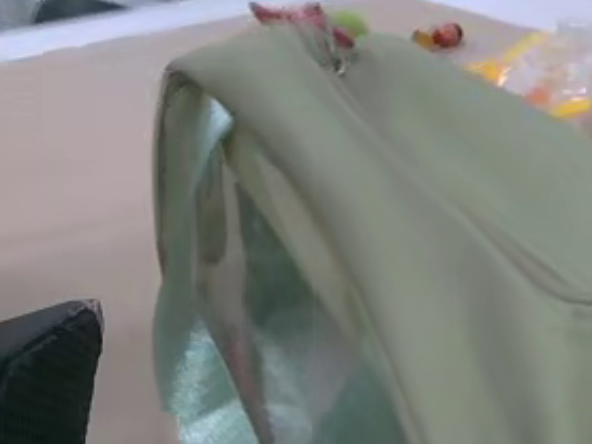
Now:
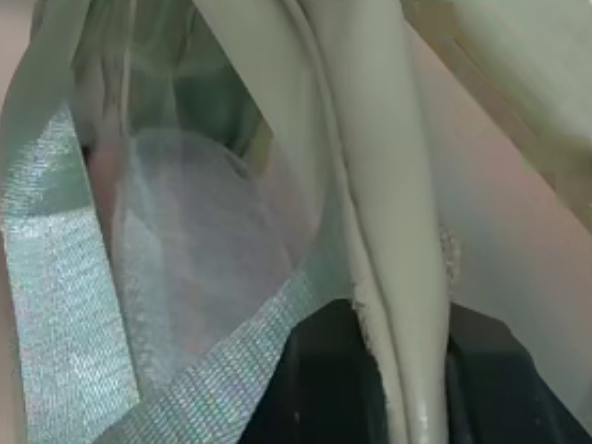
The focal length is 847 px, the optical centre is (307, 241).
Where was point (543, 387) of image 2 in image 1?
on the gripper
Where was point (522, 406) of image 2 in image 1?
on the gripper
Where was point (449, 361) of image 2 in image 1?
on the gripper
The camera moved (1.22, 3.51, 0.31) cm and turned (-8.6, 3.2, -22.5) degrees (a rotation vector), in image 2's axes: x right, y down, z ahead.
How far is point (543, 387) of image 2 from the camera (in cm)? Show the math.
In image 1: it moves with the camera, so can't triangulate
Estimated depth ~ 7.2 cm
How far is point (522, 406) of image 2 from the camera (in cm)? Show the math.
In image 1: it moves with the camera, so can't triangulate
Estimated depth ~ 6.9 cm
